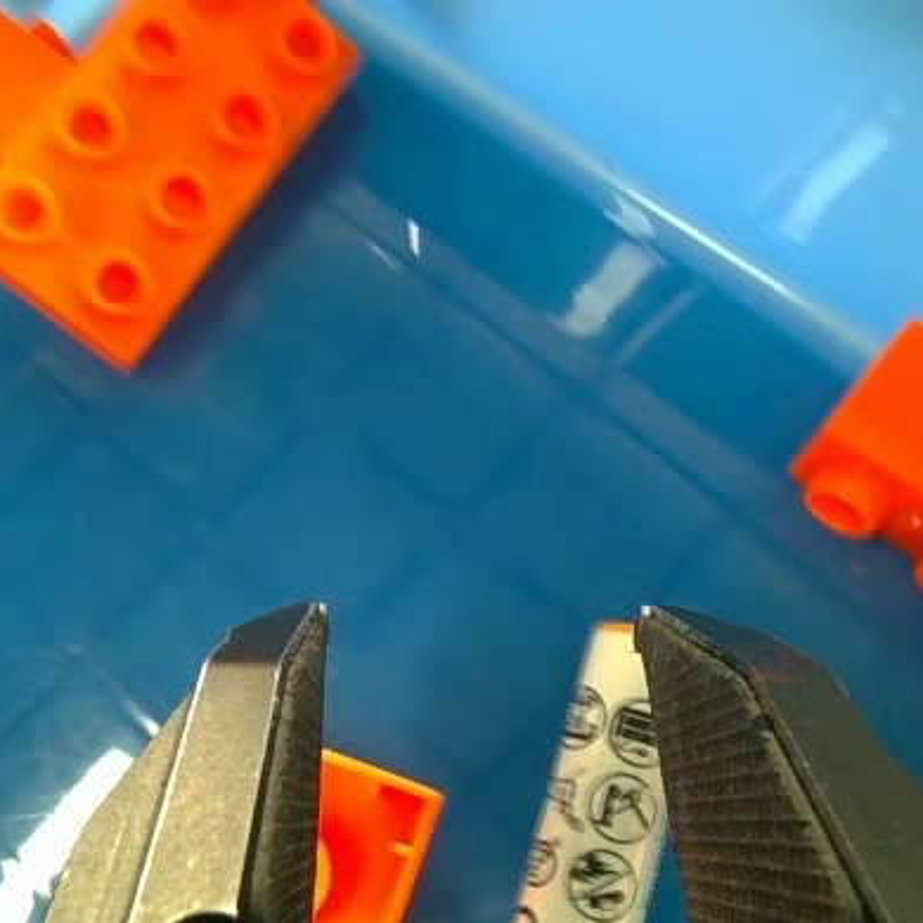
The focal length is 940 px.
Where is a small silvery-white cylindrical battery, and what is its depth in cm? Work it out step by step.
Position in the image: (595, 834)
Edge pixels: (541, 822), (658, 851)
Size in pixels = √((658 - 541)² + (851 - 822)²) = 121 px
Real size ≈ 1.4 cm
Depth = focal length · real size / size in pixels = 940 · 1.4 / 121 = 10.9 cm
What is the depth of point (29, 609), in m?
0.134
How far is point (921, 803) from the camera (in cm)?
6.7
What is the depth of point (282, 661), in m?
0.086
